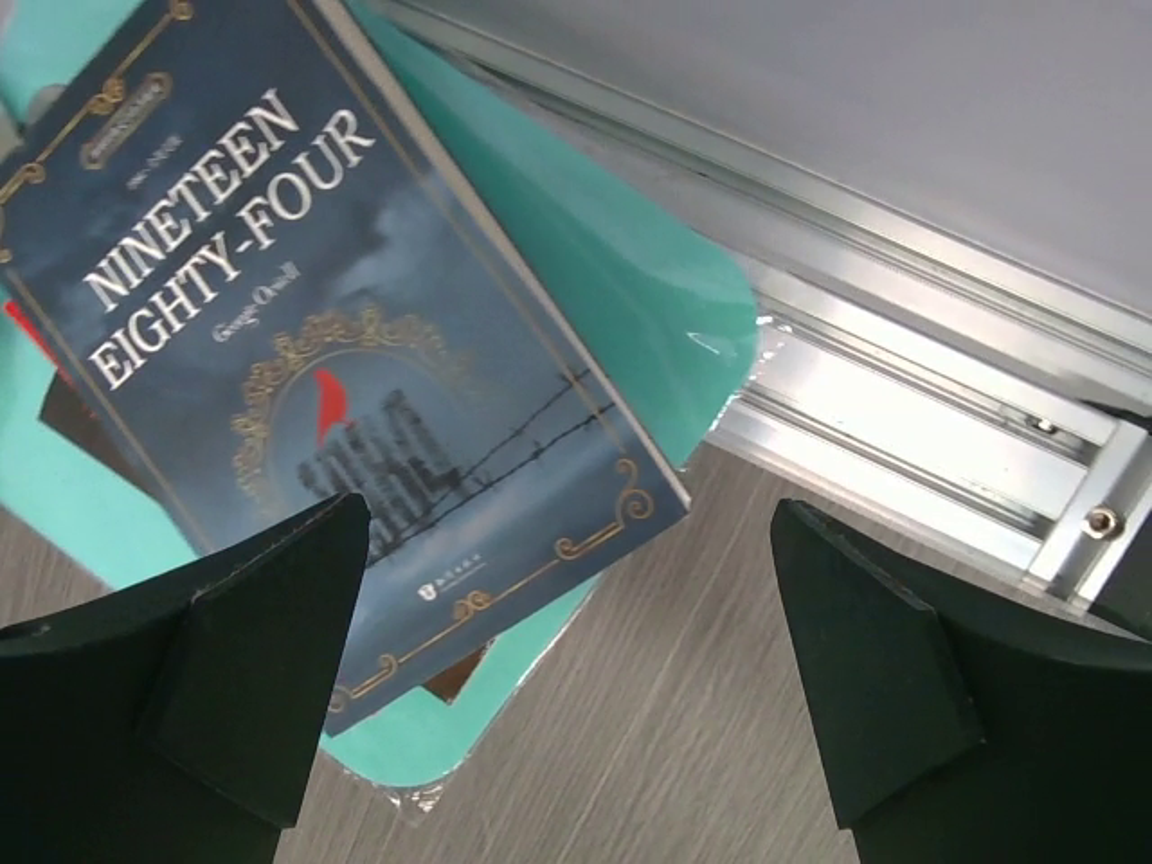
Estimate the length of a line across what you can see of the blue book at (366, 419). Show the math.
True span ~ 20.8 cm
Edges: (106, 46), (510, 624)
Span in pixels = sqrt((510 - 106)**2 + (624 - 46)**2) = 705 px
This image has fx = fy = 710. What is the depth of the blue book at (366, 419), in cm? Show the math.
Depth = focal length * true span / span in pixels = 710 * 20.8 / 705 = 20.9 cm
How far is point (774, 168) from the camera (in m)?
0.233
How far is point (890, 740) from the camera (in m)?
0.094
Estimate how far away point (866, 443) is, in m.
0.242
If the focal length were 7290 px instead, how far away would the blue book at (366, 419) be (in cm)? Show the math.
Depth = focal length * true span / span in pixels = 7290 * 20.8 / 705 = 215.1 cm
